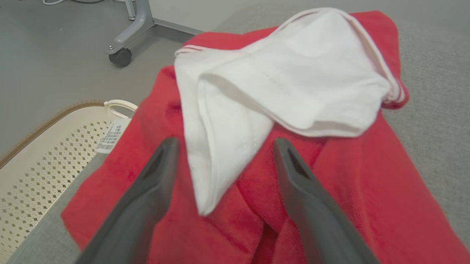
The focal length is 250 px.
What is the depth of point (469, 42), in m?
0.243
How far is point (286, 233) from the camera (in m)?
0.089
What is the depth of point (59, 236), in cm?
13.5
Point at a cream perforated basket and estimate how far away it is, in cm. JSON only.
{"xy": [4, 205], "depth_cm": 38.4}
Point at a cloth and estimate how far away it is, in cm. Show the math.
Pixel: (309, 80)
Edges: (184, 135), (370, 39)
Span in the image = √((370 − 184)² + (135 − 39)²) = 209 px
Actual span ≈ 10.0 cm
Depth = focal length × actual span ÷ span in the image = 250 × 10.0 ÷ 209 = 12.0 cm
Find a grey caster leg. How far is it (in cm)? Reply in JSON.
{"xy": [120, 56], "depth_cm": 78.1}
